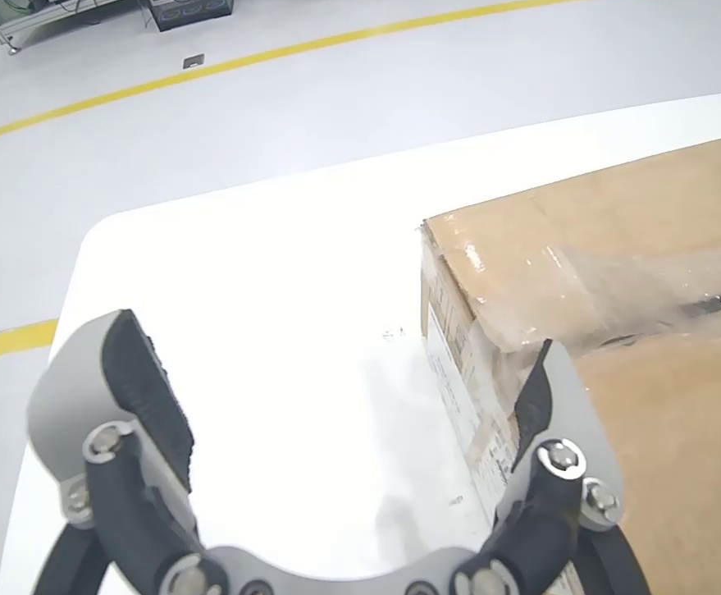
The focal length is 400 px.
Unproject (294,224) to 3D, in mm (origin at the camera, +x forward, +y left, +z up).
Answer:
(508, 84, 94)

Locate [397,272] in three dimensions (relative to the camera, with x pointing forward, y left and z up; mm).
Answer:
(451, -42, 28)

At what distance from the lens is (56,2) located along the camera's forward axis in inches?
97.80

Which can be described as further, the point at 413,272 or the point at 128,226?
the point at 128,226

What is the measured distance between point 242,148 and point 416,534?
1.674 meters

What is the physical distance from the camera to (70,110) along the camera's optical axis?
6.641 ft

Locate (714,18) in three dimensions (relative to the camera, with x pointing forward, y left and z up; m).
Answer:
(1.904, -1.761, 1.390)

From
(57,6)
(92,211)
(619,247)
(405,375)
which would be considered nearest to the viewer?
(619,247)

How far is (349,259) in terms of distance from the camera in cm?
46.7

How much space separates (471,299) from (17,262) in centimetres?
186.5

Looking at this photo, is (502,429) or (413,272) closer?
(502,429)

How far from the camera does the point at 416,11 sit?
2.150 meters

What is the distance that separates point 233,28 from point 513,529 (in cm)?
287.1

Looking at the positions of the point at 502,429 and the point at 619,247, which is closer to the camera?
the point at 502,429

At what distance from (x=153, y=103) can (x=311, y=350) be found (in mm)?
2097

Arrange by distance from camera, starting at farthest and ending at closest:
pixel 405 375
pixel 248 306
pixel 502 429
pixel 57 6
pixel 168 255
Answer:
pixel 57 6
pixel 168 255
pixel 248 306
pixel 405 375
pixel 502 429

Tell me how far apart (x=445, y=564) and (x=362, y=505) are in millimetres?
295

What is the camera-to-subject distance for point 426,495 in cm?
32.1

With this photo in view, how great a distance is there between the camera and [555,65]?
1765mm

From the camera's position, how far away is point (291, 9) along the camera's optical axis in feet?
7.711

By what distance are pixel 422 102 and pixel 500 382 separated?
1737mm

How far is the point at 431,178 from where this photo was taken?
522mm

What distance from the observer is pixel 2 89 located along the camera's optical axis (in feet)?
7.617
